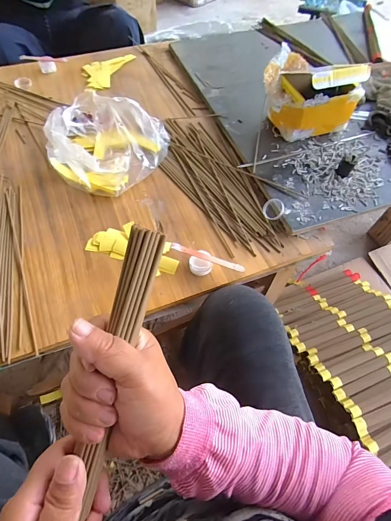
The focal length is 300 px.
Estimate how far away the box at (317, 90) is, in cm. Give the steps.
Endpoints: (263, 75), (370, 75)
Physical span ~ 22.4 cm
Apparent span = 370 - 263 = 107 px
Depth = focal length * physical span / apparent span = 300 * 22.4 / 107 = 62.8 cm
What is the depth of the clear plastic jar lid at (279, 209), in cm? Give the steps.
Endpoints: (261, 210), (285, 210)
Physical span ~ 4.2 cm
Apparent span = 285 - 261 = 24 px
Depth = focal length * physical span / apparent span = 300 * 4.2 / 24 = 52.5 cm
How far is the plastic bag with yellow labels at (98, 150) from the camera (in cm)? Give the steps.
Endpoints: (46, 143), (169, 143)
Physical span ~ 23.5 cm
Apparent span = 169 - 46 = 123 px
Depth = focal length * physical span / apparent span = 300 * 23.5 / 123 = 57.3 cm
